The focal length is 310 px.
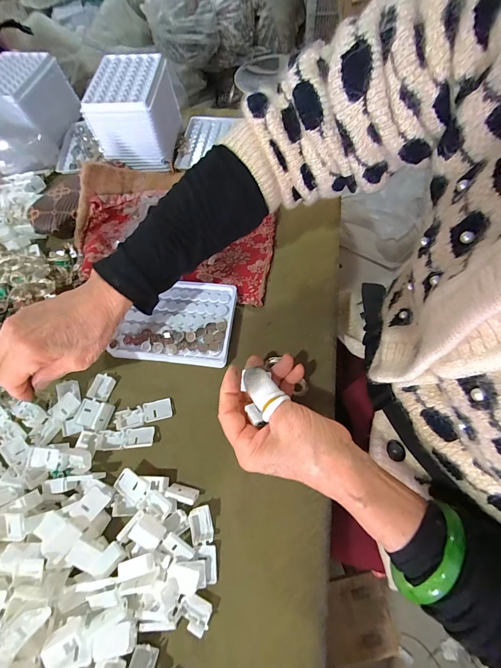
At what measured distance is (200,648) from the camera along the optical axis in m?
0.243

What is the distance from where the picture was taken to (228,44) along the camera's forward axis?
4.176 feet

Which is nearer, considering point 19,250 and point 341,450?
point 341,450

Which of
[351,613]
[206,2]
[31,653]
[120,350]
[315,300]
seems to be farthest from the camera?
[206,2]

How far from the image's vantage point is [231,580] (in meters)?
0.260

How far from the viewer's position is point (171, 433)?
0.315 metres

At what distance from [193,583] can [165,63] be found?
62.7cm

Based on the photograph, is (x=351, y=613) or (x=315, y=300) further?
(x=351, y=613)

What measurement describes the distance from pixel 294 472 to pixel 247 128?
0.289m

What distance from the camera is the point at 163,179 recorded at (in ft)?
1.544

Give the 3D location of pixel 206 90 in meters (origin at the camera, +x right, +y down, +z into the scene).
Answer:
(-0.204, -1.122, 1.435)

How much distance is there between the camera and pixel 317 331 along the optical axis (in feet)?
1.167

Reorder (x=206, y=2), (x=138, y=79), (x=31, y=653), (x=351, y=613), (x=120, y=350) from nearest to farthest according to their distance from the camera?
1. (x=31, y=653)
2. (x=120, y=350)
3. (x=138, y=79)
4. (x=351, y=613)
5. (x=206, y=2)

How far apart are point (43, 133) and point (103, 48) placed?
1061 millimetres

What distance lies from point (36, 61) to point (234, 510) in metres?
0.709

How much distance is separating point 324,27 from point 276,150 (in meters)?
2.623

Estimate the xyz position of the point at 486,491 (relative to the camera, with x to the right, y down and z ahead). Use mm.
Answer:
(185, 123, 244)

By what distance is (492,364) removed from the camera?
0.188 metres

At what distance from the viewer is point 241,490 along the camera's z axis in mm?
289

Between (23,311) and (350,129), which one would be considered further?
(23,311)

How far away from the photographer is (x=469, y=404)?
20.2 centimetres

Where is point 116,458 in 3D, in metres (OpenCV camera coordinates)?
(-0.132, 0.123, 0.307)

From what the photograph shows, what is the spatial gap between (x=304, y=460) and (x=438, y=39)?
281 mm
